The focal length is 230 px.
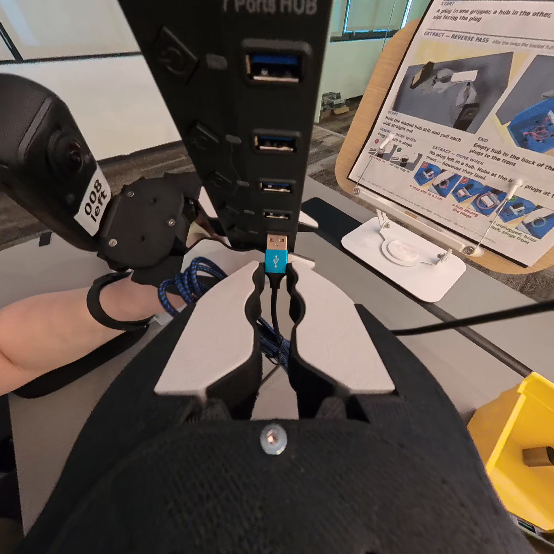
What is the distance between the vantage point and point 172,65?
6.0 centimetres

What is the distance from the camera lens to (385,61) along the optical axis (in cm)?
35.3

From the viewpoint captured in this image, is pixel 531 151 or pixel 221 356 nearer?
pixel 221 356

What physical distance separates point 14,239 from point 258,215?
90.11 inches

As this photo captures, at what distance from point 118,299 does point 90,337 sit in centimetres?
8.7

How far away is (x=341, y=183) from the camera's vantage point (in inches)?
17.45

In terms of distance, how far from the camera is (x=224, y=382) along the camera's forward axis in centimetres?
6.6

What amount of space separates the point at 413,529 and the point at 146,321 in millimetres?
288

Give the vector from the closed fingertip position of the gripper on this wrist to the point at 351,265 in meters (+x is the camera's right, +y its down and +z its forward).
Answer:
(0.156, -0.017, 0.339)

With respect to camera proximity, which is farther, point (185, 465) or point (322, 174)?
point (322, 174)

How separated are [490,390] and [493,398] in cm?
1.1

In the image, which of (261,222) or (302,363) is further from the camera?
(261,222)

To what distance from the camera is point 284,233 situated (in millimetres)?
139

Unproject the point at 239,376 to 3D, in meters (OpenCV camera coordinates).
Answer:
(-0.011, 0.030, 0.069)

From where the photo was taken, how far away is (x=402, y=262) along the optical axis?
0.482 m

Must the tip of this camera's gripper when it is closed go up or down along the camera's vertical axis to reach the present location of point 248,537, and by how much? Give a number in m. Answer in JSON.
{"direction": "down", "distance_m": 0.050}

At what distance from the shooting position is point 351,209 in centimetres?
61.5

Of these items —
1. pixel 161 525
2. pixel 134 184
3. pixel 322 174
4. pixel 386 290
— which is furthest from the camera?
pixel 322 174

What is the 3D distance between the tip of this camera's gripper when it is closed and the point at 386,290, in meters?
0.367

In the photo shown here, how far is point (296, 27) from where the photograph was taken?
5.1 cm

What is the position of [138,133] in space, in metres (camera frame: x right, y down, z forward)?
(-1.380, -1.432, 2.313)

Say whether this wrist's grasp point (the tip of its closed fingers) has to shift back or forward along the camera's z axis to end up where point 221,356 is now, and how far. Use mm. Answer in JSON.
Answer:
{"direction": "back", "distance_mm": 72}

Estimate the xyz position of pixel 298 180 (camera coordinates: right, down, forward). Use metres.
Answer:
(0.009, -0.040, 0.095)

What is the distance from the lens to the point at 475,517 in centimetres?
4.0

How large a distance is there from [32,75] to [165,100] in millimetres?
2795

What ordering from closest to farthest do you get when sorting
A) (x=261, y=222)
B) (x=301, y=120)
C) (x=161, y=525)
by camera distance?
(x=161, y=525) < (x=301, y=120) < (x=261, y=222)
